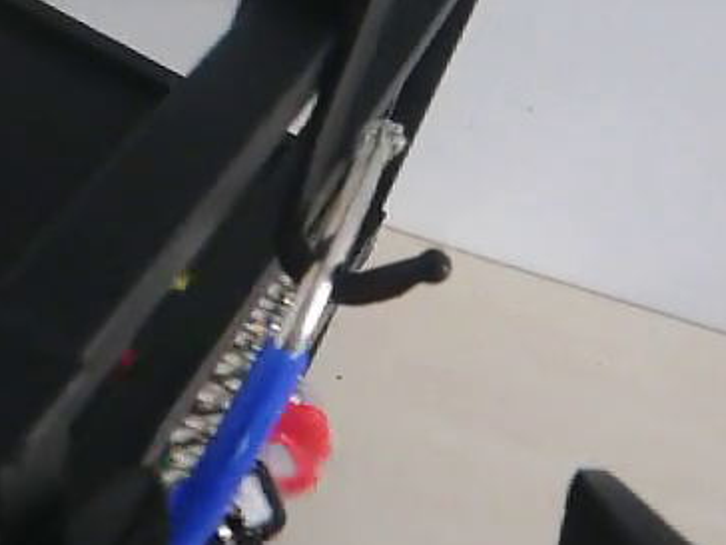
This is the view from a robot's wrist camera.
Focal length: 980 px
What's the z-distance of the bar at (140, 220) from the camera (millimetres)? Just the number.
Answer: 90
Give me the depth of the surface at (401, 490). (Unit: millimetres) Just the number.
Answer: 498
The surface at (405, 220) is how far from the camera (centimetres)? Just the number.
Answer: 59.3
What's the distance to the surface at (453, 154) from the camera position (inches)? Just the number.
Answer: 21.2
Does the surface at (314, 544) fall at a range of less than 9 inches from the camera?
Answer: No
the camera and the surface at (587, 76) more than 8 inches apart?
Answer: Yes
